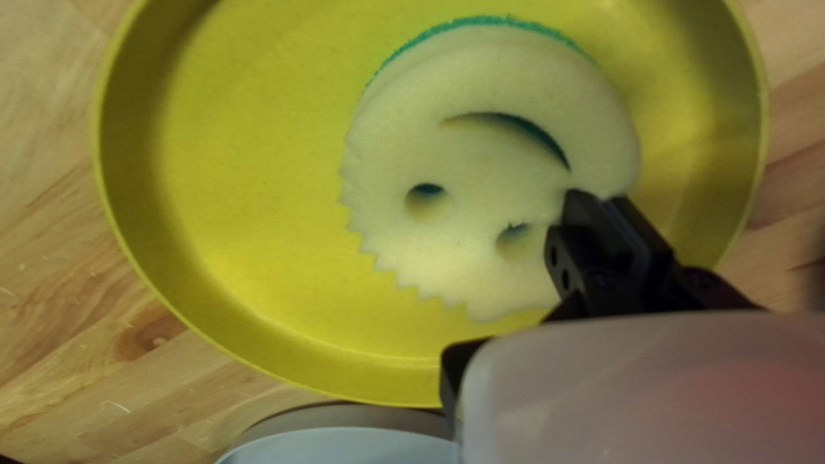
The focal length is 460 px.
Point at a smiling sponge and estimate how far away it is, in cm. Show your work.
Location: (481, 154)
Edge pixels: (401, 287), (559, 42)
Apparent span = √((559 - 401)² + (287 - 42)²) = 292 px
True span ≈ 10.0 cm
Depth = focal length × true span / apparent span = 460 × 10.0 / 292 = 15.8 cm
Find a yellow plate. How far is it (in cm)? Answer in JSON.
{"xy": [214, 197], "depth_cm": 20.1}
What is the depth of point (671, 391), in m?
0.07
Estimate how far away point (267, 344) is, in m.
0.24
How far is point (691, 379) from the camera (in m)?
0.07
